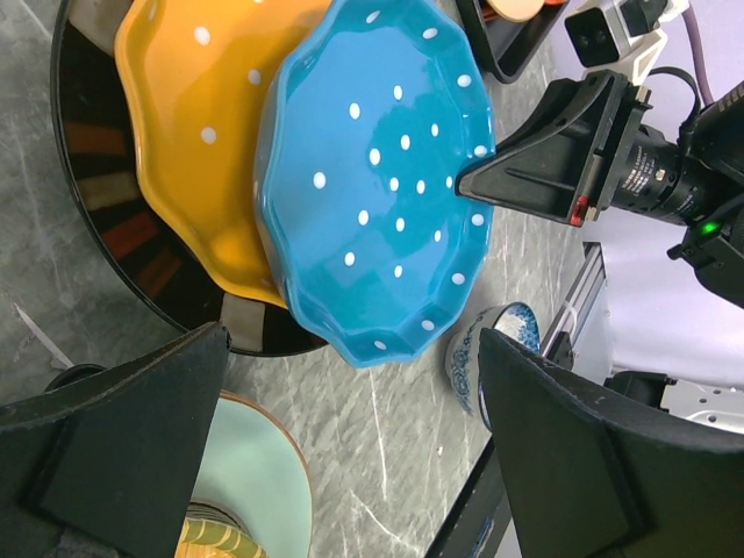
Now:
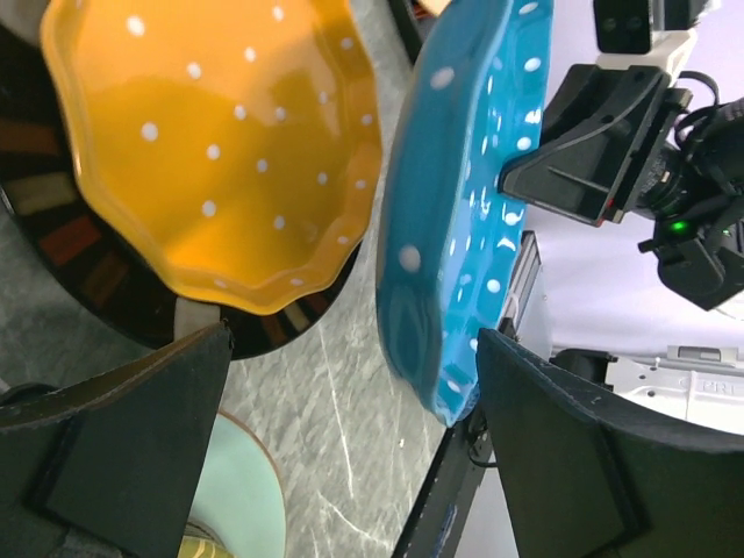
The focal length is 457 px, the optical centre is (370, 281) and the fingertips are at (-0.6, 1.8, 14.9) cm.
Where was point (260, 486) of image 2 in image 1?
[290, 481]
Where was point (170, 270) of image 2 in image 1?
[218, 266]
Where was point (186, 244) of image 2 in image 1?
[235, 243]
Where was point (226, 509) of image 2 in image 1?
[254, 500]
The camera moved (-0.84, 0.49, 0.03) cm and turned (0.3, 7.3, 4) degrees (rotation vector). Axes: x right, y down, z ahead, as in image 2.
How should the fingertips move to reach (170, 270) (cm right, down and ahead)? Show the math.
In image 1: (218, 266)
Lens distortion: small
Corrected for the turn = (218, 266) rotated by (-0.3, -7.3, -4) degrees = (150, 281)
Parallax in x = 150 − 170 = -20 px
Pixels from centre = 150 − 370 = -220 px
Depth = (focal length × move right − pixels from centre × move ahead) / parallax = (457 × (-0.84) − (-220) × 0.03) / (-20) = (-383.88 − (-6.6)) / (-20) = -377.28 / (-20) = 18.9 cm
Right of the camera = (x − centre x) × depth / focal length = (170 − 370) × 18.9 / 457 = -8.3 cm
Down from the camera = (y − centre y) × depth / focal length = (270 − 281) × 18.9 / 457 = -0.5 cm
From the fingertips = (right, down, depth) − fingertips = (-8.3, -0.5, 18.9) − (-0.6, 1.8, 14.9) = (-7.7, -2.3, 4.0) cm
If I closed now, would that point be between the fingertips? no
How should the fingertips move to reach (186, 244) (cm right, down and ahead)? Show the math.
In image 1: (235, 243)
Lens distortion: small
Corrected for the turn = (235, 243) rotated by (-0.3, -7.3, -4) degrees = (167, 256)
Parallax in x = 167 − 186 = -19 px
Pixels from centre = 167 − 370 = -203 px
Depth = (focal length × move right − pixels from centre × move ahead) / parallax = (457 × (-0.84) − (-203) × 0.03) / (-19) = (-383.88 − (-6.09)) / (-19) = -377.79 / (-19) = 19.9 cm
Right of the camera = (x − centre x) × depth / focal length = (186 − 370) × 19.9 / 457 = -8.0 cm
Down from the camera = (y − centre y) × depth / focal length = (244 − 281) × 19.9 / 457 = -1.6 cm
From the fingertips = (right, down, depth) − fingertips = (-8.0, -1.6, 19.9) − (-0.6, 1.8, 14.9) = (-7.4, -3.4, 5.0) cm
If I closed now, would that point be between the fingertips? no
